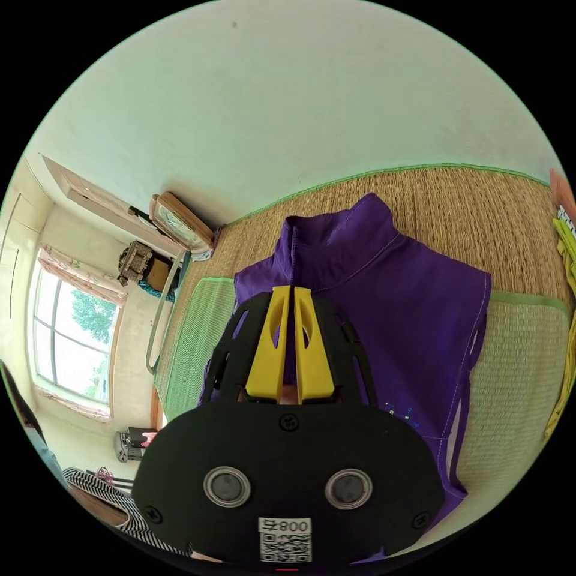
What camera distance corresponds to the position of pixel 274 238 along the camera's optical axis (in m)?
0.389

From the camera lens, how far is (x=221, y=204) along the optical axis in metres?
0.514

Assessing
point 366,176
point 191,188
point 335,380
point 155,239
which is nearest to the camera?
point 335,380

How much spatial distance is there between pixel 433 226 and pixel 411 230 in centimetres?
3.4

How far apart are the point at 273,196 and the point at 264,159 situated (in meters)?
0.124

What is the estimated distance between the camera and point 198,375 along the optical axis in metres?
0.431

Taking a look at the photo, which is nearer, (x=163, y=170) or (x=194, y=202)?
(x=163, y=170)

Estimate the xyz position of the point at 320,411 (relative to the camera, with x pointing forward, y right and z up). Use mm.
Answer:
(47, 10, -40)

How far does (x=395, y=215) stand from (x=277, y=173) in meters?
0.278

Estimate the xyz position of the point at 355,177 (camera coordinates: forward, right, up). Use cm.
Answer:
(28.0, 13.1, 23.2)

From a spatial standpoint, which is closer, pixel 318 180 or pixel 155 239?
pixel 318 180

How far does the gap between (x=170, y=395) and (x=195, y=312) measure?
41.5 cm

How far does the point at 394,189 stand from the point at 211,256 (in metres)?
0.664

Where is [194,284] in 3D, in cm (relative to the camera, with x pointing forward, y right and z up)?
(68.9, -43.8, 3.1)

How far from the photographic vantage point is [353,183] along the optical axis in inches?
10.99

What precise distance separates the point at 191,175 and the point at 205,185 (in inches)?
2.23

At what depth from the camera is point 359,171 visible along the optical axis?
269 mm

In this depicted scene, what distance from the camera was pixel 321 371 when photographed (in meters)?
0.067

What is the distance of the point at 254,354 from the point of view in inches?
2.83

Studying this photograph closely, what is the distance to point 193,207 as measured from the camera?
1.827 ft

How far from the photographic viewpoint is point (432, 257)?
0.510 feet

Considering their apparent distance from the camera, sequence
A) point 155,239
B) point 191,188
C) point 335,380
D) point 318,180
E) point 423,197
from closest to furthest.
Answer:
point 335,380
point 423,197
point 318,180
point 191,188
point 155,239

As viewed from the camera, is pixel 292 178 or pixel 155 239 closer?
pixel 292 178
